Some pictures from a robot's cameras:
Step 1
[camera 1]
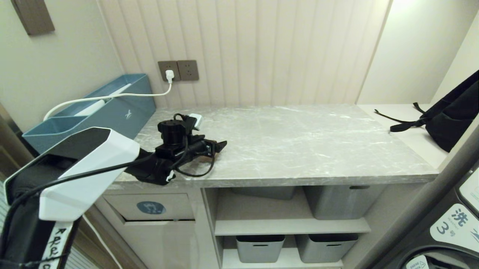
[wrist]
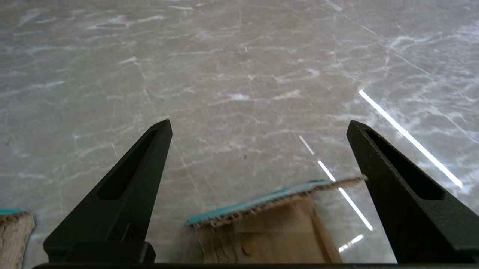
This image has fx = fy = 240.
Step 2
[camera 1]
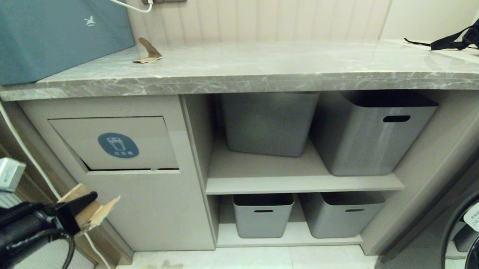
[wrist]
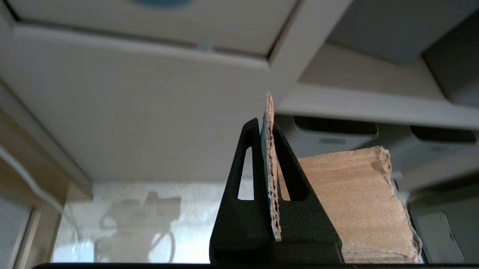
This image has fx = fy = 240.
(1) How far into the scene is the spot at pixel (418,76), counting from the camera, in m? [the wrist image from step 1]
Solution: 0.205
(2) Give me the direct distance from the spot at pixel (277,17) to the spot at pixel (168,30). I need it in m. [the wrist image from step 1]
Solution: 0.107
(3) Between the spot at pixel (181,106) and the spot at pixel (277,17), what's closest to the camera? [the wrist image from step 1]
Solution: spot at pixel (181,106)
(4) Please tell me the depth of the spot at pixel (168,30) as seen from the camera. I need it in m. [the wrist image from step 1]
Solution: 0.228
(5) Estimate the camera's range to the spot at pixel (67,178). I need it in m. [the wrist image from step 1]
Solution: 0.151
